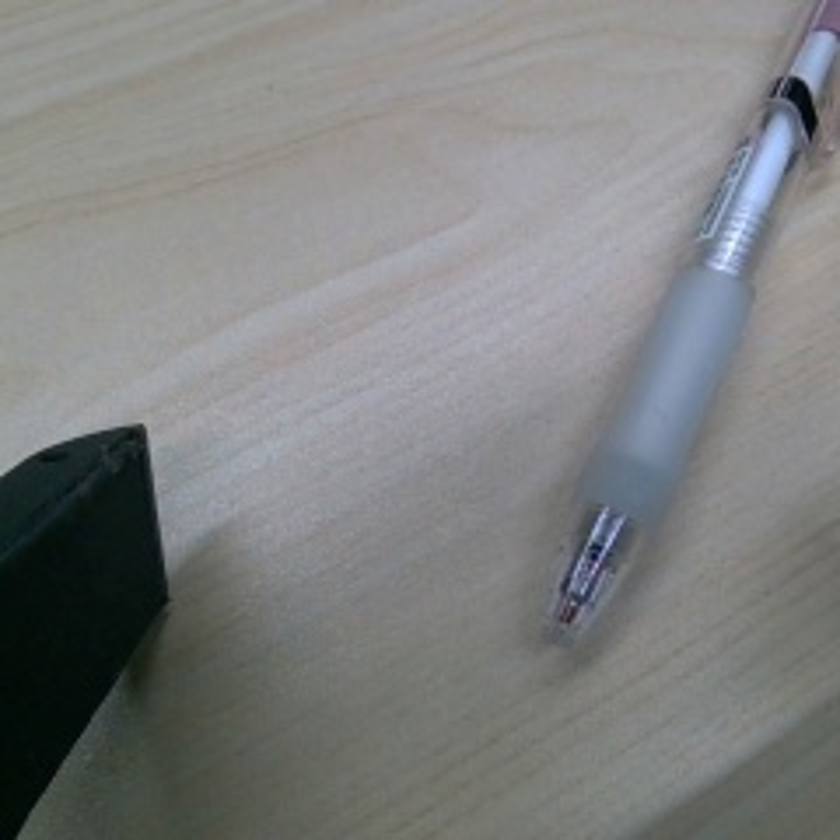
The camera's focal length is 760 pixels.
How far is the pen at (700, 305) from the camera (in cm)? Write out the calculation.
True size ≈ 1.1 cm
Opposite edges: (671, 292), (744, 326)
Apparent size = √((744 − 671)² + (326 − 292)²) = 81 px
Distance = focal length × true size ÷ apparent size = 760 × 1.1 ÷ 81 = 10.3 cm
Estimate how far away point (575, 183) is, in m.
0.13
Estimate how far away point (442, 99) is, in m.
0.14
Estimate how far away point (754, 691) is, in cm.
9.2
